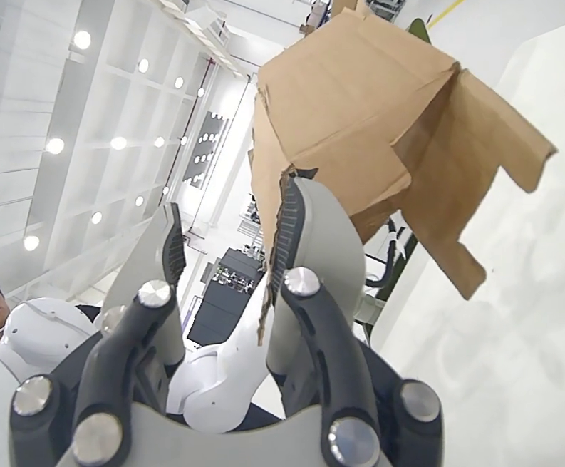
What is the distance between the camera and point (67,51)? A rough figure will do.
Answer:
It's roughly 3.6 metres from the lens.
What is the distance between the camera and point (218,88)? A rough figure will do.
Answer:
It's roughly 7.0 metres from the lens.
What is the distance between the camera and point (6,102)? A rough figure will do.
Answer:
It's roughly 3.2 metres from the lens.
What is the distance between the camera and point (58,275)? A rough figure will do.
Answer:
It's roughly 5.0 metres from the lens.
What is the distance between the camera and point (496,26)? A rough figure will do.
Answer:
It's roughly 2.3 metres from the lens.
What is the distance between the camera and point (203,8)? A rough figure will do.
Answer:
It's roughly 5.3 metres from the lens.
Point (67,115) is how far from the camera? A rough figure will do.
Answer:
The depth is 4.2 metres.
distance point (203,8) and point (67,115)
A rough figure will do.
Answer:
That's roughly 2.9 metres.
